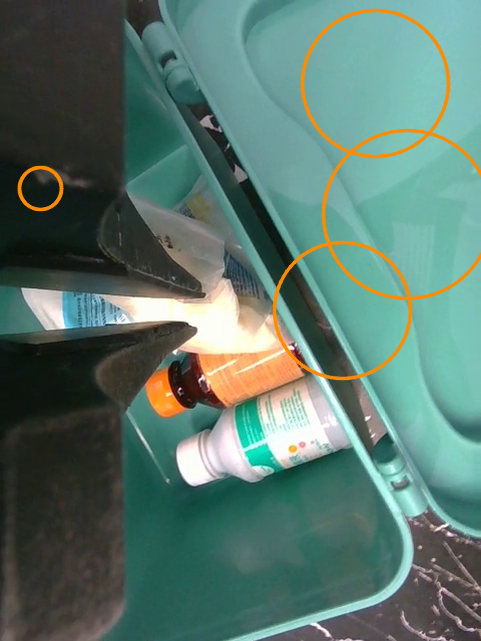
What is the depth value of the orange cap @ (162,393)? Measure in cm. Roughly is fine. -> Around 22 cm
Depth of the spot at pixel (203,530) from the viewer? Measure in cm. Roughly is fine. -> Around 22 cm
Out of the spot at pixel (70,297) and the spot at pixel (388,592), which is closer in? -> The spot at pixel (388,592)
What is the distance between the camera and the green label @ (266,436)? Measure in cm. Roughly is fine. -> Around 21 cm
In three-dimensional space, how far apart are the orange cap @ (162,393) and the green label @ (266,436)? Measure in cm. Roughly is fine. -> Around 6 cm
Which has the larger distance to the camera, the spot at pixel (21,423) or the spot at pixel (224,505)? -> The spot at pixel (224,505)
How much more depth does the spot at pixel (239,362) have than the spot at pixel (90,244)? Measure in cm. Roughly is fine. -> Around 16 cm
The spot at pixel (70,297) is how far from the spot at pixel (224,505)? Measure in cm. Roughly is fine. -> Around 15 cm
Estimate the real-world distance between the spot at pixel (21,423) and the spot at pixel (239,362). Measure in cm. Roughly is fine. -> Around 18 cm
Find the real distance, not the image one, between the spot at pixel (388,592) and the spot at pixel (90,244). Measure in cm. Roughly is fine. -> Around 14 cm
